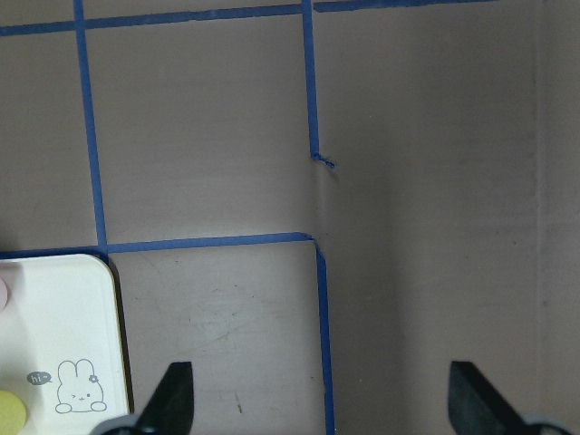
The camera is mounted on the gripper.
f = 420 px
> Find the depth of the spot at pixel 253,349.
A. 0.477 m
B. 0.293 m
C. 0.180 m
A.
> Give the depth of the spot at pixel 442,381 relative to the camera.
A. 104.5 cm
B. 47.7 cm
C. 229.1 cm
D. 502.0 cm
B.
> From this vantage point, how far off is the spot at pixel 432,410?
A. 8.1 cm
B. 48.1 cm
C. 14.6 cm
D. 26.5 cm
B.
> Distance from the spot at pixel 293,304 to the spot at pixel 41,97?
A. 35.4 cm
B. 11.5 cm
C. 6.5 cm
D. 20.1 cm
A.
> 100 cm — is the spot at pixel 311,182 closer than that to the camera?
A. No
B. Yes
B.
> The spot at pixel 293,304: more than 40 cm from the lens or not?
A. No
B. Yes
B.
